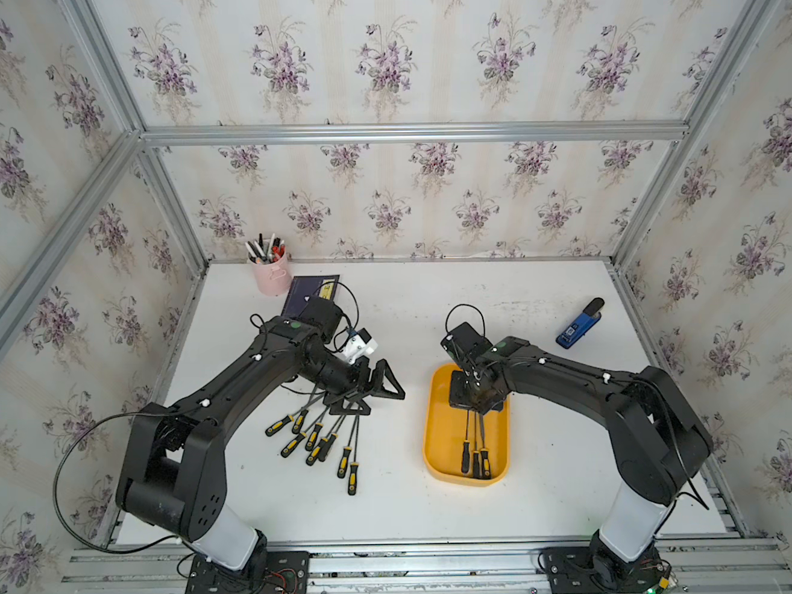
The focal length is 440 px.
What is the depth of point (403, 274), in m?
1.219
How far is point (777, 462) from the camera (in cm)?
78.6
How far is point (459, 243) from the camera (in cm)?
123.6
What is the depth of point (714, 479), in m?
0.898
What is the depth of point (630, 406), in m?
0.482
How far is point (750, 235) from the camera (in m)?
0.846
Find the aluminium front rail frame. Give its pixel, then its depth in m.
(732, 572), 0.766 m
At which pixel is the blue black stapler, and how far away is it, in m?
(590, 314), 1.050 m
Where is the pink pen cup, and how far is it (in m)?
(270, 260), 1.055 m
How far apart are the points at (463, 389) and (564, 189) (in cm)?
61.9
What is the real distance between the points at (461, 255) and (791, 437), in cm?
79.8
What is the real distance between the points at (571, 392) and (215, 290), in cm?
94.0
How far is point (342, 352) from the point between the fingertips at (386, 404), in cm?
12.5
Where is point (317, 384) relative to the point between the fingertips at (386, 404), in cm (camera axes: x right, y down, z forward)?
-11.1, -5.0, -7.2
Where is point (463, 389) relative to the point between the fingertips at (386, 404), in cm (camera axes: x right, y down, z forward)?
14.3, -2.3, 2.3
